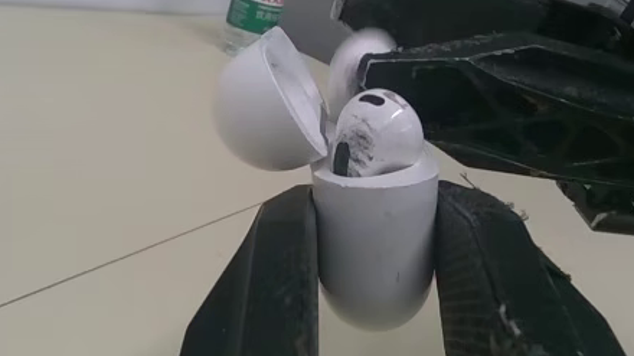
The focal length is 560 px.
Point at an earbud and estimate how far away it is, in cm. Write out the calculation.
Pixel: (379, 130)
Edge pixels: (336, 133), (422, 133)
Apparent span = 422 - 336 = 86 px
Actual span ≈ 1.3 cm
Depth = focal length * actual span / apparent span = 560 * 1.3 / 86 = 8.5 cm
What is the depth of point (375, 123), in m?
0.084
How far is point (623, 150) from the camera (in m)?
0.103
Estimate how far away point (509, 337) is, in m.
0.061
